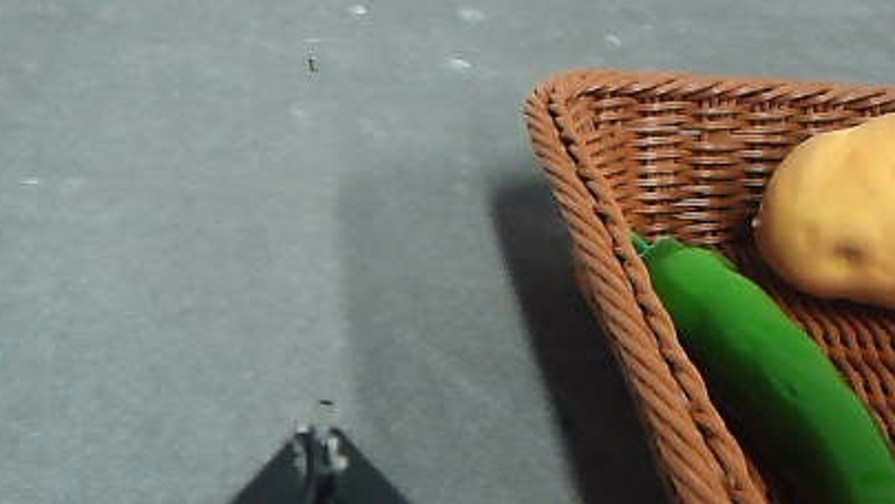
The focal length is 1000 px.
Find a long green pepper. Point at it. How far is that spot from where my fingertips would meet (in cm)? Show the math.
Where the fingertips would meet: at (327, 501), depth ≈ 12.3 cm
Long green pepper: at (801, 416), depth ≈ 25.7 cm
Ahead = object depth − fingertip depth = 25.7 − 12.3 = 13.4 cm
Right of the fingertips ≈ 12.2 cm
Down from the fingertips ≈ 1.0 cm
Distance = √(ahead² + right² + down²) = √(13.4² + 12.2² + 1.0²) = 18.1 cm
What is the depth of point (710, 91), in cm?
36.4
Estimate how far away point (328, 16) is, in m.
0.558
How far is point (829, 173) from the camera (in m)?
0.317
